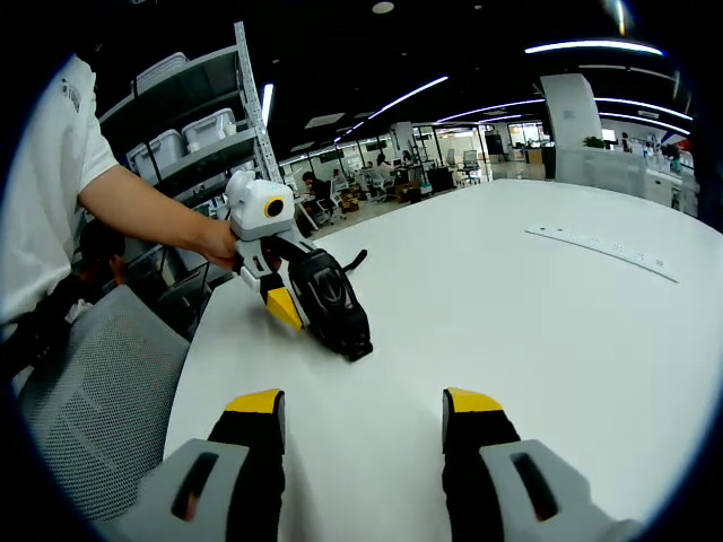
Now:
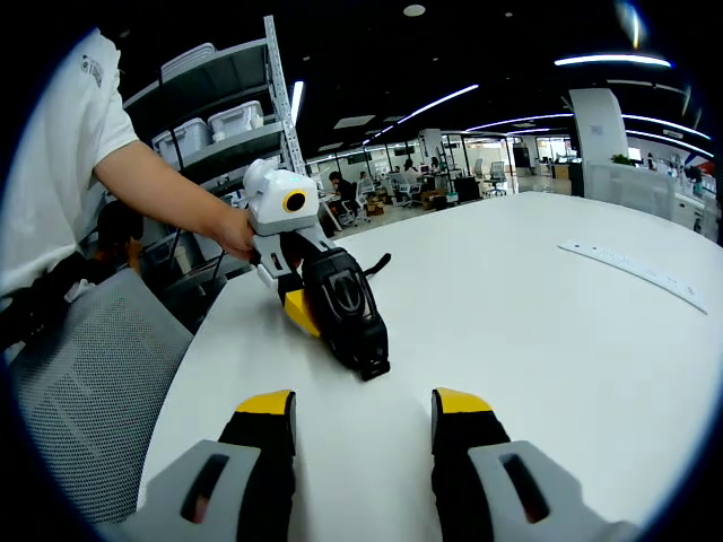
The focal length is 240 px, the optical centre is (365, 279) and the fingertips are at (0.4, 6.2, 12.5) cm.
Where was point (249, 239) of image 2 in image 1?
[232, 246]
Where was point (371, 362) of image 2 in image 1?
[356, 345]
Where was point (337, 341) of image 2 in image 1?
[324, 329]
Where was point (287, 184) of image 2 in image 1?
[267, 192]
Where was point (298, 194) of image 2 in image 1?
[277, 201]
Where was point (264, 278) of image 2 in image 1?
[248, 281]
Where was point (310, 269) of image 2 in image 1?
[297, 269]
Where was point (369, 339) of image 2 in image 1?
[353, 325]
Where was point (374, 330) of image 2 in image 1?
[356, 316]
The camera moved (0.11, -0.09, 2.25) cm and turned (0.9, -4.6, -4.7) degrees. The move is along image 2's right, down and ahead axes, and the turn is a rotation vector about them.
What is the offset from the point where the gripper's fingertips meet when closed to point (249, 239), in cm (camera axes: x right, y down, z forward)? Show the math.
Match in image 1: (232, 246)
Lens distortion: too large to triangulate
Estimated depth ≈ 26.7 cm
Right of the camera ≈ -14.3 cm
Down from the camera ≈ -4.9 cm
Offset = (right, down, depth) - fingertips = (-14.3, -4.9, 26.7) - (0.4, 6.2, 12.5) = (-14.7, -11.1, 14.2) cm
If I closed now, would that point be between the fingertips? no
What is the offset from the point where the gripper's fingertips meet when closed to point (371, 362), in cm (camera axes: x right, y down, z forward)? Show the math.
Match in image 1: (356, 345)
Lens distortion: too large to triangulate
Estimated depth ≈ 16.5 cm
Right of the camera ≈ 0.4 cm
Down from the camera ≈ 6.0 cm
Offset = (right, down, depth) - fingertips = (0.4, 6.0, 16.5) - (0.4, 6.2, 12.5) = (0.0, -0.2, 4.0) cm
If I closed now, would that point be between the fingertips? no
